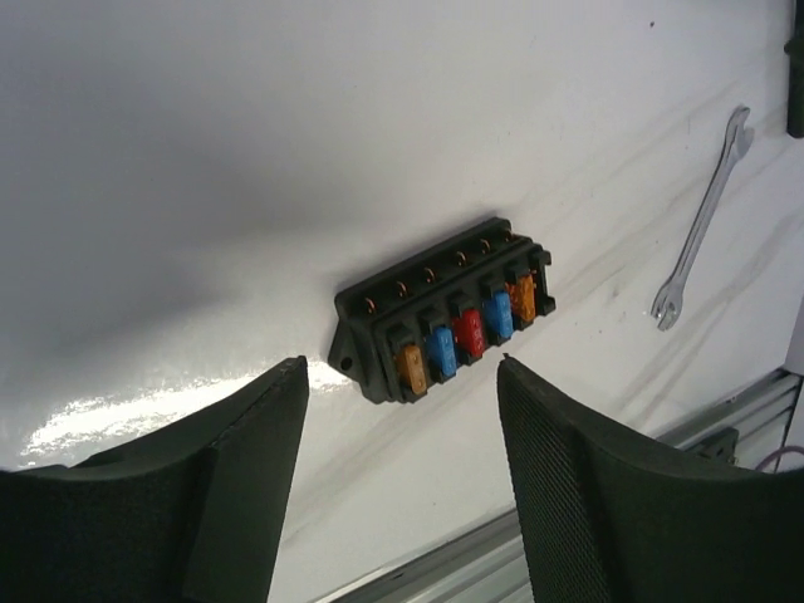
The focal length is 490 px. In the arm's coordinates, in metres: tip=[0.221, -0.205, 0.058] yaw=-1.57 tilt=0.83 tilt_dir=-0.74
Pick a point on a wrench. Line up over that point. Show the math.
Wrench: pixel (668, 300)
Going straight down, the gripper lands at: (303, 317)
Offset right in the picture ≈ 0.283 m
Offset up in the picture ≈ -0.041 m (measured parallel to the ground, though from here the point appears above the landing spot)
Picture right, in the arm's axes = (cos(yaw), sin(yaw)) = (cos(-1.57), sin(-1.57)) = (0.001, -1.000)
Picture up, in the arm's axes = (-sin(yaw), cos(yaw)) = (1.000, 0.001)
Move = offset right × picture right + offset up × picture up = 0.283 × (0.001, -1.000) + (-0.041) × (1.000, 0.001) = (-0.041, -0.283) m
New position = tip + move = (0.221, -0.205) + (-0.041, -0.283) = (0.180, -0.488) m
Distance to move = √((-0.041)² + (-0.283)²) = 0.286 m
Lined up already (within 0.02 m)? 0.286 ≥ 0.02, so no
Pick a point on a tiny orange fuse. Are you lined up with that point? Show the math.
Tiny orange fuse: pixel (523, 292)
Going straight down, the gripper lands at: (303, 317)
Offset right in the picture ≈ 0.083 m
Offset up in the picture ≈ 0.005 m
Picture right, in the arm's axes = (cos(yaw), sin(yaw)) = (cos(-1.57), sin(-1.57)) = (0.001, -1.000)
Picture up, in the arm's axes = (-sin(yaw), cos(yaw)) = (1.000, 0.001)
Move = offset right × picture right + offset up × picture up = 0.083 × (0.001, -1.000) + 0.005 × (1.000, 0.001) = (0.005, -0.083) m
New position = tip + move = (0.221, -0.205) + (0.005, -0.083) = (0.226, -0.288) m
Distance to move = √(0.005² + (-0.083)²) = 0.083 m
Lined up (within 0.02 m)? 0.083 ≥ 0.02, so no
